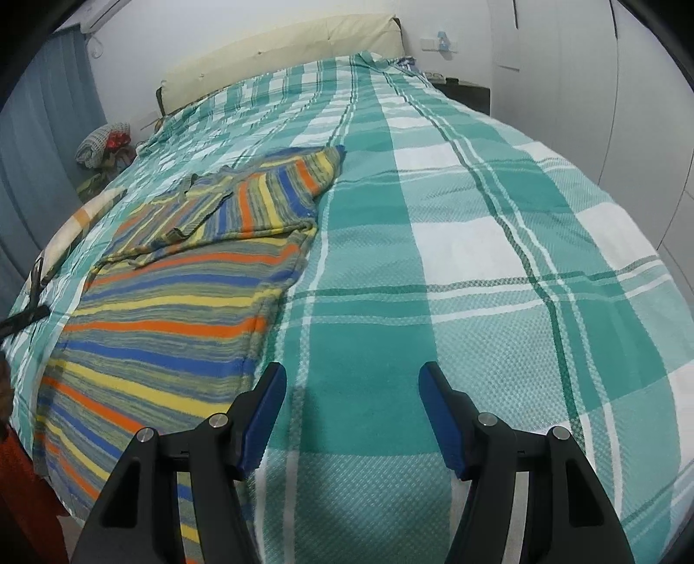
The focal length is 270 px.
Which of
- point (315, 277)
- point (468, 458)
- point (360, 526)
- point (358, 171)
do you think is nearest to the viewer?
point (468, 458)

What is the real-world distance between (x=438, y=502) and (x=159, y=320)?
0.749 ft

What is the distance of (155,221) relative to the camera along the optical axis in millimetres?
320

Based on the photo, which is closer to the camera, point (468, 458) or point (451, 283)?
point (468, 458)

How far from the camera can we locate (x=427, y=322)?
0.149m

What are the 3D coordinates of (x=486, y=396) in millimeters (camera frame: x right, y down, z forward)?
(69, 50, 116)

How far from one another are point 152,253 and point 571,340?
40.1 cm

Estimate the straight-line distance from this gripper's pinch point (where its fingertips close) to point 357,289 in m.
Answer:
0.060

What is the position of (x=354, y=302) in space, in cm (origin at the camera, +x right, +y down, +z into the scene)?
(0.2, 0.3, 16.7)

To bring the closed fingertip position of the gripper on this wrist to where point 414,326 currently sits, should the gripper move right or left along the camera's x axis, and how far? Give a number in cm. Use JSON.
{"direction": "right", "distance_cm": 3.6}

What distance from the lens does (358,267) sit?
0.611 feet

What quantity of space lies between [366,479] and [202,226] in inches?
11.17

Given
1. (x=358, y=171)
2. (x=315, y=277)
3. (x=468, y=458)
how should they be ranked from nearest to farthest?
(x=468, y=458) < (x=315, y=277) < (x=358, y=171)

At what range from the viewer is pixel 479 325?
0.141 meters

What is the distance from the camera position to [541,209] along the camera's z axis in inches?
7.40

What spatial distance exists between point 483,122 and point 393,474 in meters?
0.517

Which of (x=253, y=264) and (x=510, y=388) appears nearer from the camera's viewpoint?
(x=510, y=388)

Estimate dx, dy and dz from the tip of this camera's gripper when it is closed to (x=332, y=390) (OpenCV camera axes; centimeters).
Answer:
(-1.0, 1.2, 0.2)

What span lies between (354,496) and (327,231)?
194mm

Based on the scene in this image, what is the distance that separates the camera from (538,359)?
120 millimetres

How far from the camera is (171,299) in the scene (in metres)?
0.193

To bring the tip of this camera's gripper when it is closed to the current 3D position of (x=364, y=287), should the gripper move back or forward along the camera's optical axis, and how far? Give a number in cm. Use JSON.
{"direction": "forward", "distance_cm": 4.4}

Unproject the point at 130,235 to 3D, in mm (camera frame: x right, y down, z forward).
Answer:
(-357, -100, 317)

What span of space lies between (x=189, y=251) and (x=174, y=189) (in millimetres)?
277

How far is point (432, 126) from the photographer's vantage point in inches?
14.12

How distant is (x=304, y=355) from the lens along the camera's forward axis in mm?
147

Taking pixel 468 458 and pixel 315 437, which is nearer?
pixel 468 458
